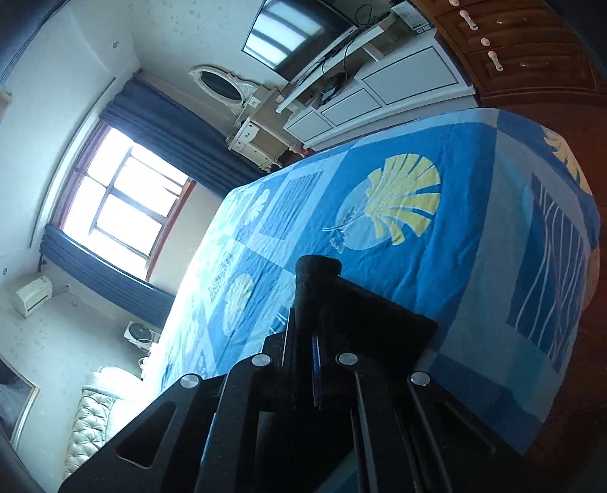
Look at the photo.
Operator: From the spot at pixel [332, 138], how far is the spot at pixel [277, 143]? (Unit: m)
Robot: It's about 0.98 metres.
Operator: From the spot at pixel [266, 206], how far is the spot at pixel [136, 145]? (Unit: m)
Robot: It's about 3.27 metres.
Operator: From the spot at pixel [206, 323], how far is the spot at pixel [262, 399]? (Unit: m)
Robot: It's about 0.57 metres.
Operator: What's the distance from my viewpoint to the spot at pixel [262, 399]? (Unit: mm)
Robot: 66 millimetres, roughly.
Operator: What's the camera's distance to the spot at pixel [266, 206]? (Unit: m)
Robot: About 0.60 metres from the camera.
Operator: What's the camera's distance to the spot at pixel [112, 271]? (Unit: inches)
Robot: Around 90 inches.
